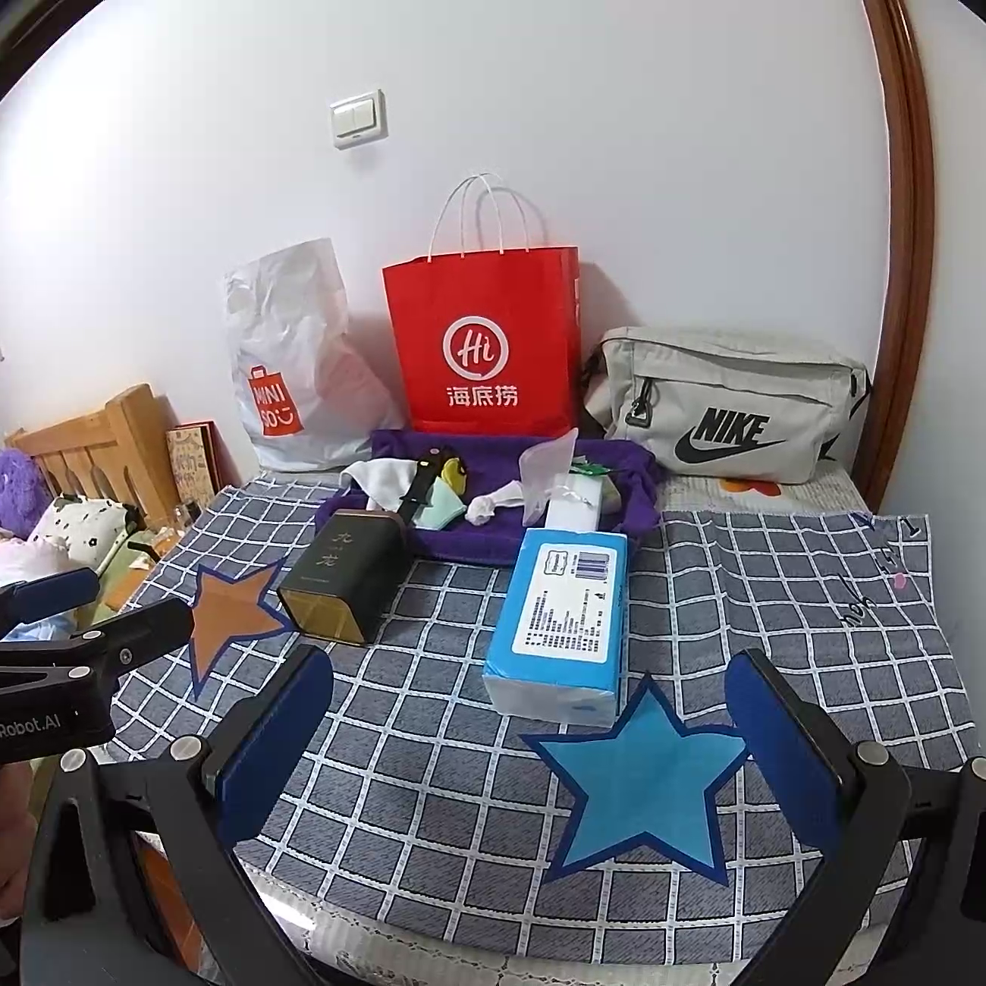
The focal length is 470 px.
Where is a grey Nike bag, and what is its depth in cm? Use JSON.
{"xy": [741, 405], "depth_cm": 50.9}
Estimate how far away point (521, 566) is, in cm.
37.4
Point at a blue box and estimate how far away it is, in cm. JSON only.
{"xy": [556, 655], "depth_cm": 30.1}
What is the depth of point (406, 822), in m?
0.26
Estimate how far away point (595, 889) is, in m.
0.21
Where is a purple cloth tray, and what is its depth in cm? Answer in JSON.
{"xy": [492, 460], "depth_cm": 60.9}
